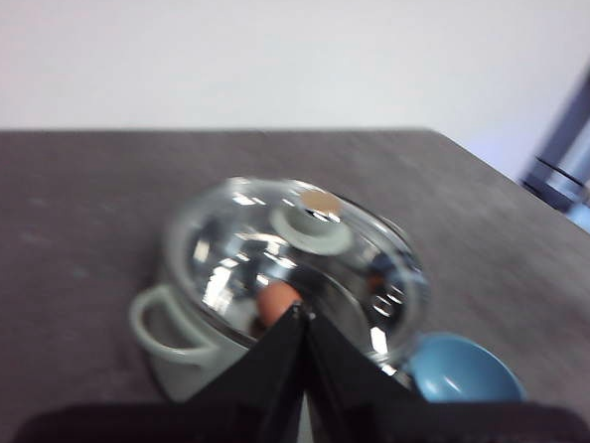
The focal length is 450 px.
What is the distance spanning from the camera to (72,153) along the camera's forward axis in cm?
68.6

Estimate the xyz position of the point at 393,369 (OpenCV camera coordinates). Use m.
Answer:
(0.077, 0.116, 0.352)

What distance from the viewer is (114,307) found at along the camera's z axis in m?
0.474

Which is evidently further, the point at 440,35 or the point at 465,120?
the point at 465,120

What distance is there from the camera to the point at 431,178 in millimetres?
941

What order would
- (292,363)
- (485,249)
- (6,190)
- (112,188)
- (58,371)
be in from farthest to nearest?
(485,249)
(112,188)
(6,190)
(58,371)
(292,363)

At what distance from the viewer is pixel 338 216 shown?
37.7 centimetres

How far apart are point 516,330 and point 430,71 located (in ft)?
2.243

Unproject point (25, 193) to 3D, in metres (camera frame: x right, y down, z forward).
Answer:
(-0.344, -0.036, 0.586)

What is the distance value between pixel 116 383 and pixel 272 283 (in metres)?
0.167

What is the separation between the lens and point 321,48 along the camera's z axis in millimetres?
886

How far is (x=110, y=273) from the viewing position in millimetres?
511

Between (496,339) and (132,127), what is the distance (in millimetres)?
668

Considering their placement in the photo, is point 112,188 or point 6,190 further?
point 112,188

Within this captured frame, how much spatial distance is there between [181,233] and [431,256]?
1.459 feet

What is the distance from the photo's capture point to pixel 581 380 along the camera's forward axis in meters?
0.557

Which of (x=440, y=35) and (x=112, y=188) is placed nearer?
(x=112, y=188)

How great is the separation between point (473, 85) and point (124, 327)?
3.503ft

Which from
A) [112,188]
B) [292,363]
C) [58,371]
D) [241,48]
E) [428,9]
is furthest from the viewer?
[428,9]

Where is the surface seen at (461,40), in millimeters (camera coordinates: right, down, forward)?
(385, -420, 1045)

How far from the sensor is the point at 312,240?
1.211 ft

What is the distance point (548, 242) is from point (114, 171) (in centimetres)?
76.4

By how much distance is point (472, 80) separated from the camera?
3.808 feet
